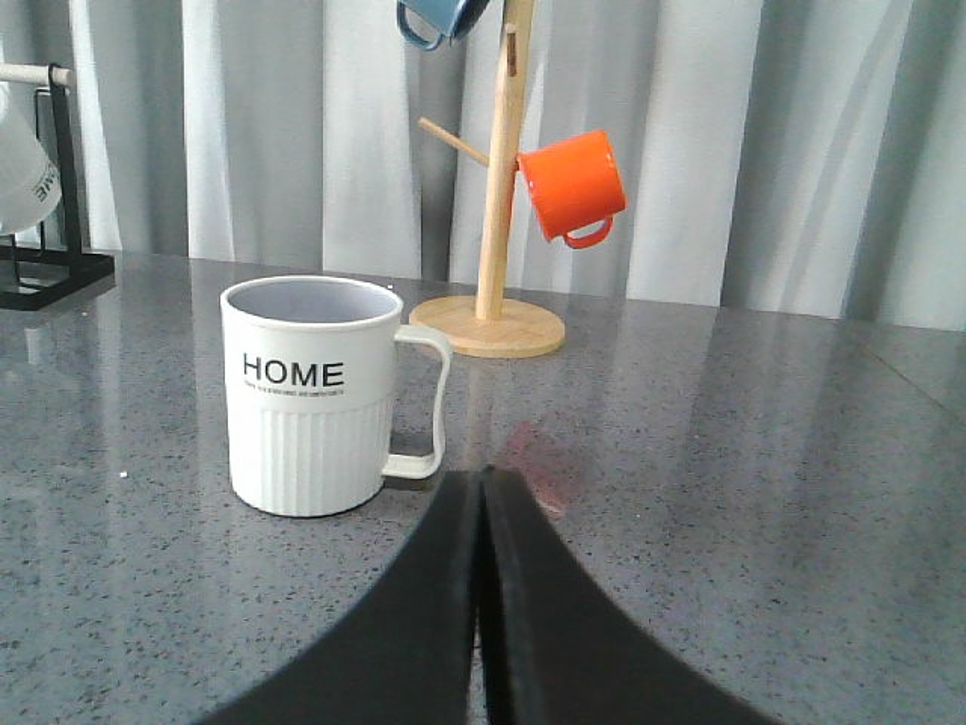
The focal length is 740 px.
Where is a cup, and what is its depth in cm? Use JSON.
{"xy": [313, 396], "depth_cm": 32.2}
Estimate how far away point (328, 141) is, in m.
0.742
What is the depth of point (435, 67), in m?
0.726
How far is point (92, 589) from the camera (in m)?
0.292
